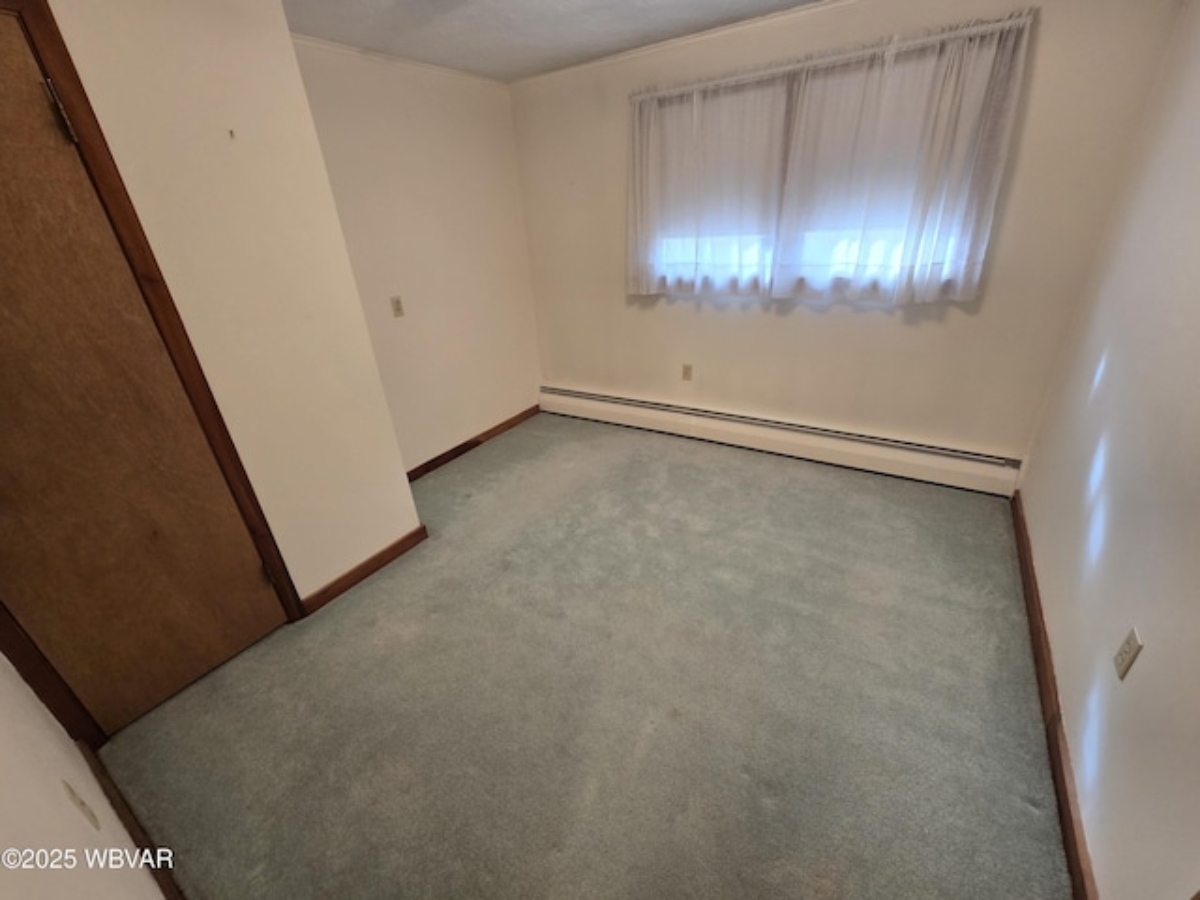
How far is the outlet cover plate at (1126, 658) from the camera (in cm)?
107.9
